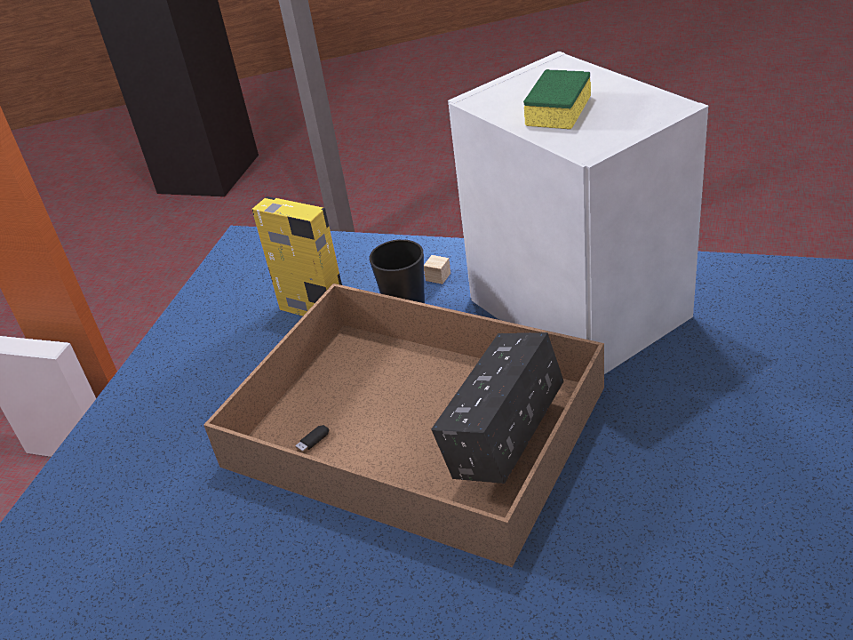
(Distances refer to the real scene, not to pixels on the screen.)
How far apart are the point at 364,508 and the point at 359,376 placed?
0.245 m

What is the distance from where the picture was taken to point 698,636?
0.905 meters

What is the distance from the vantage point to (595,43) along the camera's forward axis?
166.53 inches

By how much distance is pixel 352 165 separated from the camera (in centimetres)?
360.1

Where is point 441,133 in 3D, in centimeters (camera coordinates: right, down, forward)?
(5.9, -74.9, 371.9)

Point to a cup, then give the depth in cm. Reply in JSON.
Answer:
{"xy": [402, 278], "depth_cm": 127.2}

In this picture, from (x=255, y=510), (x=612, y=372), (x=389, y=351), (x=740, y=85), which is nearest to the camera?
(x=255, y=510)

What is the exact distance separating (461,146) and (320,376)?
366 mm

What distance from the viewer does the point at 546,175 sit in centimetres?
107.3

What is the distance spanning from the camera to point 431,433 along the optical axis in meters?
1.161

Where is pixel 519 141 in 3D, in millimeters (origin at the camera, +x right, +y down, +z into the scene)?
(109, -209, 1086)

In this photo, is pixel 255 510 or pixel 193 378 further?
pixel 193 378

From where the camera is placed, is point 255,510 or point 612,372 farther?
point 612,372

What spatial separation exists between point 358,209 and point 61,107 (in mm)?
1803

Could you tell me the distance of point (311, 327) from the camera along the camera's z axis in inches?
50.37

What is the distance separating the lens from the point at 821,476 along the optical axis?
3.408 feet

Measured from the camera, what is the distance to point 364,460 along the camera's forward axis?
1138 mm

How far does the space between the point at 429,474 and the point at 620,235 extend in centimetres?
36.4
